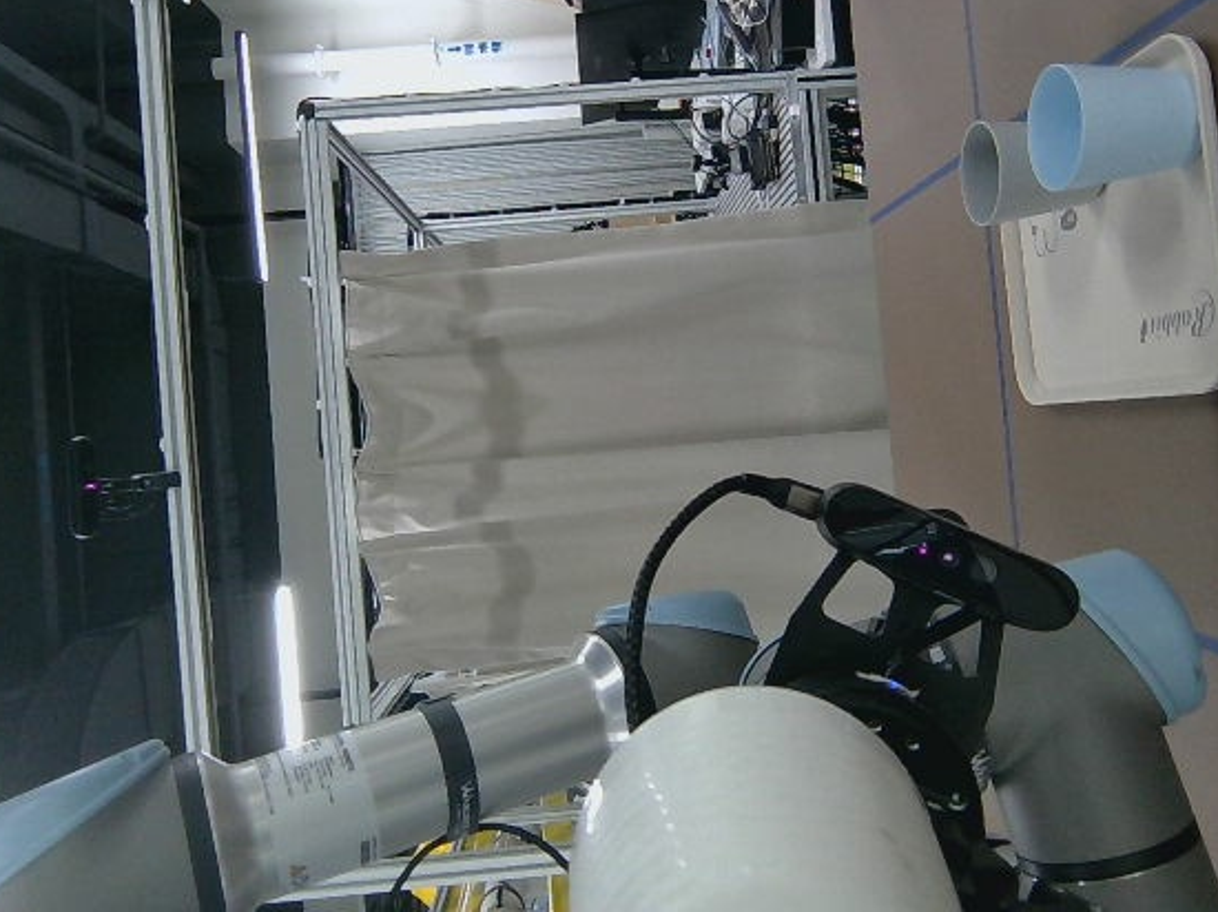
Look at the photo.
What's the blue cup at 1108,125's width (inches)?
around 2.6 in
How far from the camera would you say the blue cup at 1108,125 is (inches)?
around 23.3 in
